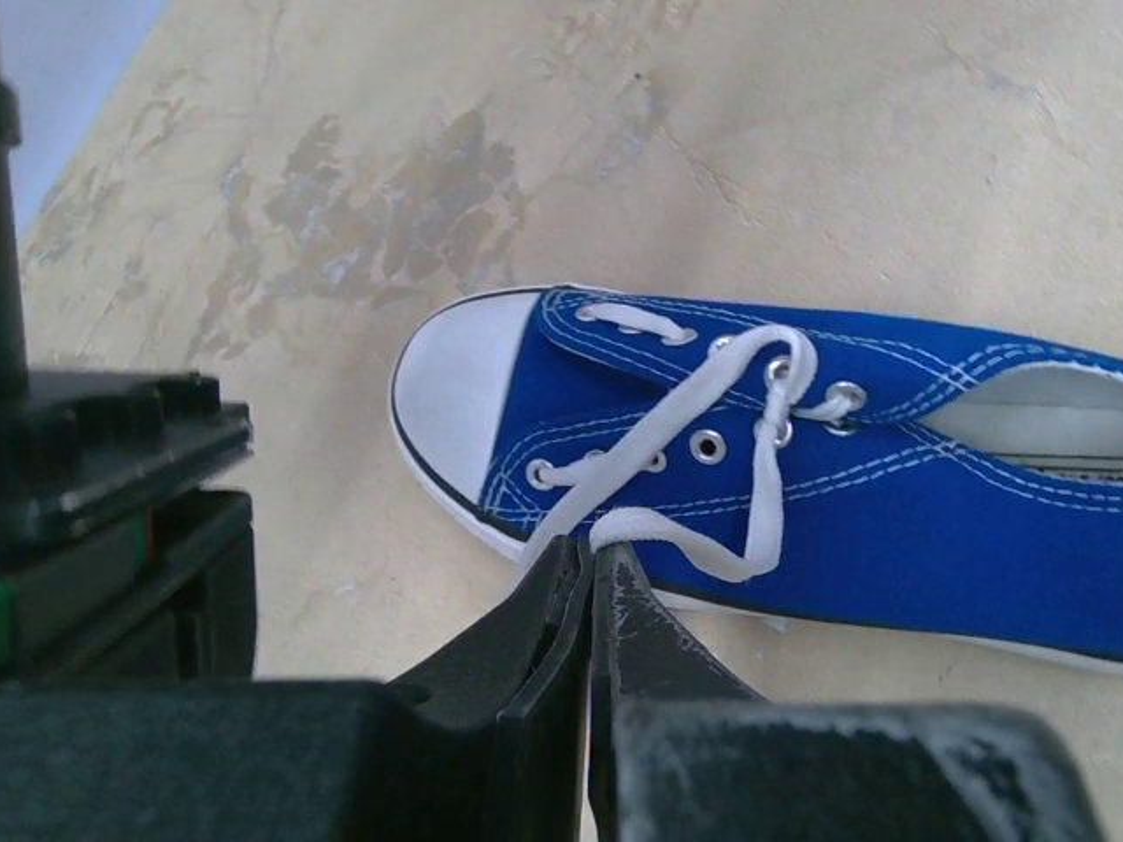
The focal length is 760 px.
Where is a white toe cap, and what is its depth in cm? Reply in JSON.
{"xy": [450, 381], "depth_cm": 23.4}
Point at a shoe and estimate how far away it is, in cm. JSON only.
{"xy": [1002, 490], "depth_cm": 16.9}
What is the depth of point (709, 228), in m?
0.266
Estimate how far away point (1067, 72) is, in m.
0.238
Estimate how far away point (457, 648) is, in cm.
9.0
